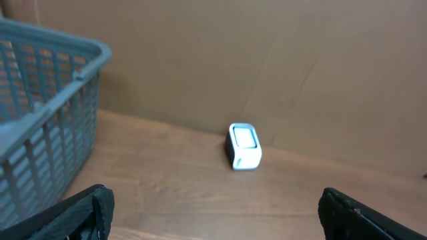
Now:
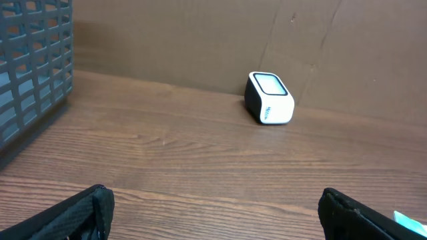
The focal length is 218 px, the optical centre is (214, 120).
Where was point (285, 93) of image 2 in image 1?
[255, 146]
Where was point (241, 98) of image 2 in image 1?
[223, 139]
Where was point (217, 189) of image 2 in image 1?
[190, 230]
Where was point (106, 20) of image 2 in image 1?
[119, 73]
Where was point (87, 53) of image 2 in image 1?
[102, 94]
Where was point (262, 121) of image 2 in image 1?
[234, 167]
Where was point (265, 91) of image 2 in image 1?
[239, 145]
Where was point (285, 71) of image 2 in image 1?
[261, 121]
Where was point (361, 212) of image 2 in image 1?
on the gripper
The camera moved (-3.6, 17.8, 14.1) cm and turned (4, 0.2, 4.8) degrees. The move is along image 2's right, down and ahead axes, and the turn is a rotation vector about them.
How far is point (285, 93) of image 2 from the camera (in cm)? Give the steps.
In image 1: (255, 146)
Lens distortion: small
Without the rotation = (255, 146) rotated by (-4, -0.2, -4.8) degrees = (257, 158)
Disparity in y = 158 - 93 = 65 px
Pixels from centre = 158 - 120 = 38 px
Depth = (focal length · move down - pixels from centre · move ahead) / disparity = (218 · 17.8 - 38 · 14.1) / 65 = (3880.4 - 535.8) / 65 = 3344.6 / 65 = 51.5 cm
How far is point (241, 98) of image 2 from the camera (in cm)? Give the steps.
In image 1: (223, 139)
Lens distortion: small
Without the rotation = (223, 139) rotated by (-4, -0.2, -4.8) degrees = (225, 154)
Disparity in y = 154 - 98 = 56 px
Pixels from centre = 154 - 120 = 34 px
Depth = (focal length · move down - pixels from centre · move ahead) / disparity = (218 · 17.8 - 34 · 14.1) / 56 = (3880.4 - 479.4) / 56 = 3401 / 56 = 60.7 cm
